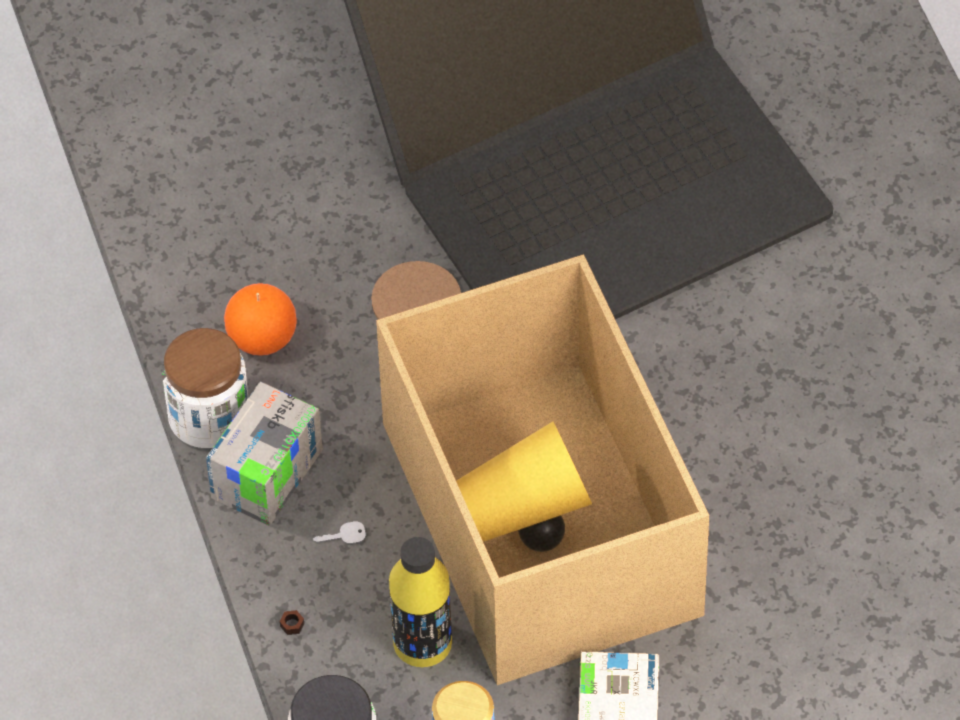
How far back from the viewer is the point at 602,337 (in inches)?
153.40

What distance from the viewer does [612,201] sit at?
412.6 cm

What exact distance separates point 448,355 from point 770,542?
340mm

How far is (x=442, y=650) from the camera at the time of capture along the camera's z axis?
151.31 inches

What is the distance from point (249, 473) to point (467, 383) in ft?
0.77

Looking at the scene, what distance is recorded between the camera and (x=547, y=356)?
3998 millimetres

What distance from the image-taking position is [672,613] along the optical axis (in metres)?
3.85

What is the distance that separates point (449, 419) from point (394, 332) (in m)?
0.16

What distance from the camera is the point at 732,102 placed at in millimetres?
4191

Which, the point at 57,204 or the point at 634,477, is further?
the point at 57,204

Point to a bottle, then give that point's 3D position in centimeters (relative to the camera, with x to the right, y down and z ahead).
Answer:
[420,605], at (-5.2, 21.5, 376.5)

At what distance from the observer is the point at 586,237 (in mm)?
4103

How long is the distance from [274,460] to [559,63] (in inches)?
21.04

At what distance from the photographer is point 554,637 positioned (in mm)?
3810

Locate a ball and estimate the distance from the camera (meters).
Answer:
(543, 534), 3.884 meters

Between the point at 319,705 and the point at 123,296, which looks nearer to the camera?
the point at 319,705

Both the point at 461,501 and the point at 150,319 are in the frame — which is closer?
the point at 461,501

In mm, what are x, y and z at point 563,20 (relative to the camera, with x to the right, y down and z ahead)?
(81, -328, 4152)

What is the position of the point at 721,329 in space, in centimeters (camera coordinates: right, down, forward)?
(22.8, -2.9, 405.5)
